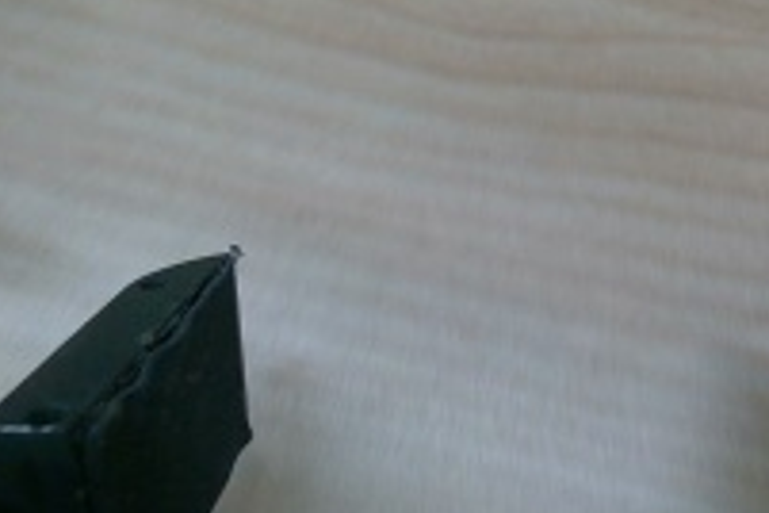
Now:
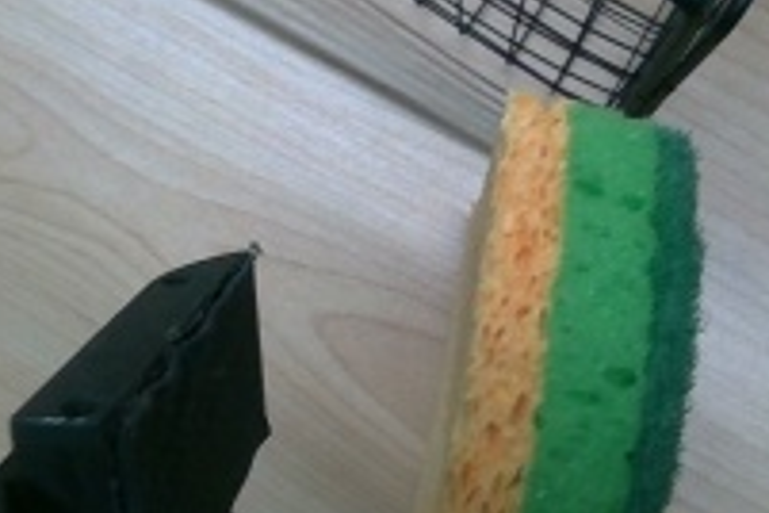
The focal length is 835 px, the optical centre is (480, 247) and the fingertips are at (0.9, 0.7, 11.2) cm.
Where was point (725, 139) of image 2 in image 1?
[11, 70]
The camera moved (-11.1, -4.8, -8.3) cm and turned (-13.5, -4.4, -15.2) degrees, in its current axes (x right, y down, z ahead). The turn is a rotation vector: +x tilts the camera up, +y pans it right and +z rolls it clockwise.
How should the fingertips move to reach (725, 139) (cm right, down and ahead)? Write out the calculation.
Match in image 1: (11, 70)
Lens distortion: small
Without the rotation = (11, 70) rotated by (13.5, 4.4, 15.2) degrees = (142, -257)
Disparity in x = 142 - 725 = -583 px
Pixels from centre = 142 - 480 = -338 px
Depth = (focal length × move right - pixels from centre × move ahead) / disparity = (835 × (-11.1) - (-338) × (-8.3)) / (-583) = (-9268.5 - 2805.4) / (-583) = -12073.9 / (-583) = 20.7 cm
Right of the camera = (x - centre x) × depth / focal length = (725 - 480) × 20.7 / 835 = 6.1 cm
Down from the camera = (y - centre y) × depth / focal length = (139 - 247) × 20.7 / 835 = -2.7 cm
From the fingertips = (right, down, depth) - fingertips = (6.1, -2.7, 20.7) - (0.9, 0.7, 11.2) = (5.2, -3.4, 9.5) cm
Between the fingers? no
